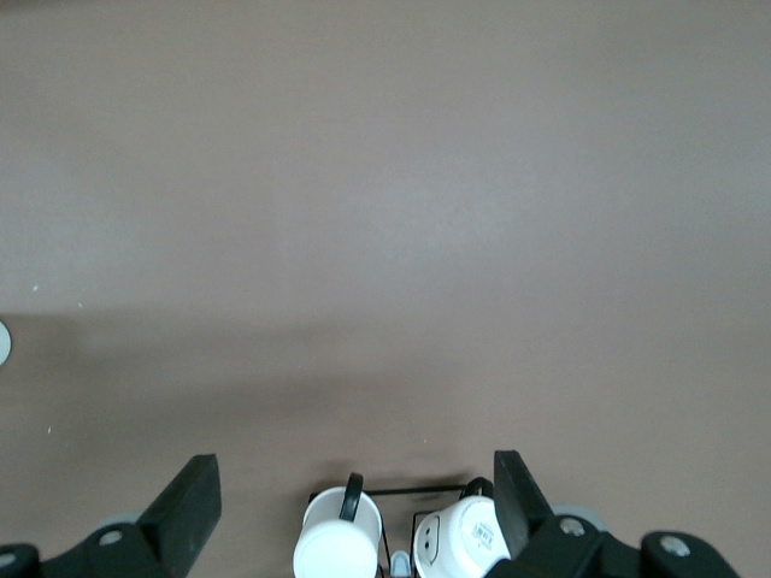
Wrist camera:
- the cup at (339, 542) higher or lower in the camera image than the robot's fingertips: lower
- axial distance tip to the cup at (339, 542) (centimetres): 28.2
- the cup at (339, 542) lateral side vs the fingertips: left
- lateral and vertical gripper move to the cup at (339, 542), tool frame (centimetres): left by 3.7 and down by 23.0
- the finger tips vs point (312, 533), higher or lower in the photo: higher
